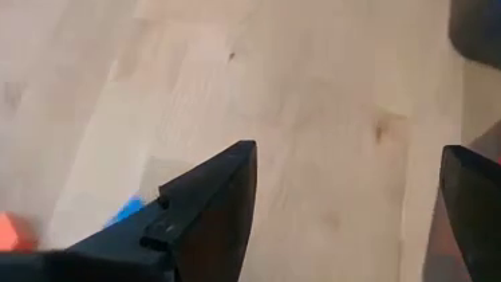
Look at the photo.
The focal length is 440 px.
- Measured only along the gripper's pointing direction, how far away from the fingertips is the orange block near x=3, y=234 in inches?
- 3.8 in
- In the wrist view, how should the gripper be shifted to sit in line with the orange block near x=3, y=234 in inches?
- 7.1 in left, 3.9 in down
